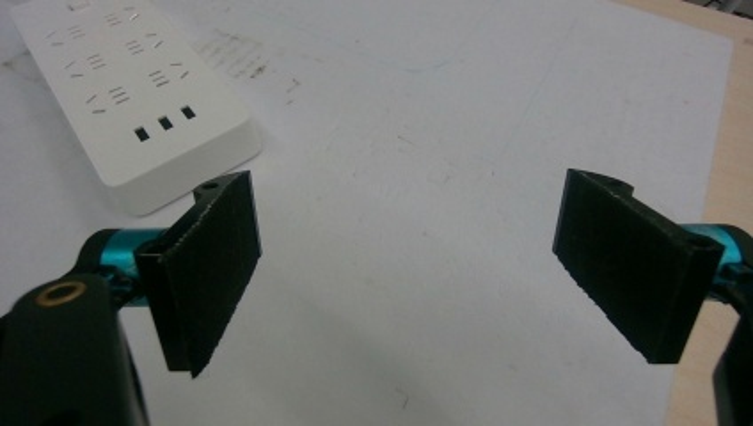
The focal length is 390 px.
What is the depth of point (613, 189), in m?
0.09
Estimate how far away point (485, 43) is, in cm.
32.0
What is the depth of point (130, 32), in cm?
27.0
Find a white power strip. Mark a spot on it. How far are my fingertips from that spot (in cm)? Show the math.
Where the fingertips would meet: pixel (406, 235), depth: about 11.2 cm
White power strip: pixel (166, 130), depth: about 21.9 cm
Ahead = object depth - fingertip depth = 21.9 - 11.2 = 10.7 cm
Right of the fingertips: about -12.8 cm
Down from the fingertips: about -5.3 cm
Total distance = sqrt(ahead^2 + right^2 + down^2) = sqrt(10.7^2 + (-12.8)^2 + (-5.3)^2) = 17.5 cm
